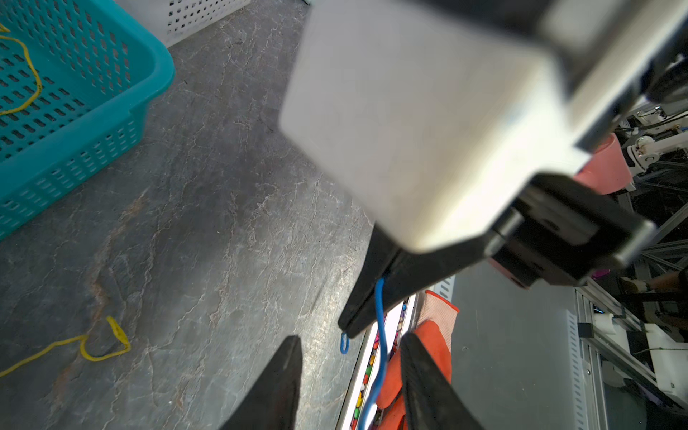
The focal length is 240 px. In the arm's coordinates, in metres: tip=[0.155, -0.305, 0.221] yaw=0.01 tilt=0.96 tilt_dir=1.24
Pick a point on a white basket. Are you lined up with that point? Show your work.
White basket: pixel (173, 18)
Where the gripper would land, going straight down: (263, 335)
Error right in the image ≈ -0.147 m
Error up in the image ≈ 0.300 m
Image right, in the arm's axes = (cos(yaw), sin(yaw)) = (cos(0.01), sin(0.01)) = (1.000, 0.010)
Image up, in the arm's axes = (-sin(yaw), cos(yaw)) = (-0.010, 1.000)
Move = error right * image right + error up * image up = -0.147 * (1.000, 0.010) + 0.300 * (-0.010, 1.000) = (-0.150, 0.299) m
Goal = tip + move = (0.155, -0.305) + (-0.150, 0.299) = (0.005, -0.006) m
Length of the move = sqrt((-0.150)^2 + 0.299^2) = 0.335 m
Lined up (within 0.02 m)? 0.335 >= 0.02, so no
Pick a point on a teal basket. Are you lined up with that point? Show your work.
Teal basket: pixel (104, 66)
Where the gripper would land, going straight down: (263, 335)
Error right in the image ≈ -0.183 m
Error up in the image ≈ 0.219 m
Image right, in the arm's axes = (cos(yaw), sin(yaw)) = (cos(0.01), sin(0.01)) = (1.000, 0.010)
Image up, in the arm's axes = (-sin(yaw), cos(yaw)) = (-0.010, 1.000)
Move = error right * image right + error up * image up = -0.183 * (1.000, 0.010) + 0.219 * (-0.010, 1.000) = (-0.185, 0.217) m
Goal = tip + move = (0.155, -0.305) + (-0.185, 0.217) = (-0.030, -0.088) m
Length of the move = sqrt((-0.185)^2 + 0.217^2) = 0.285 m
Lined up (within 0.02 m)? 0.285 >= 0.02, so no
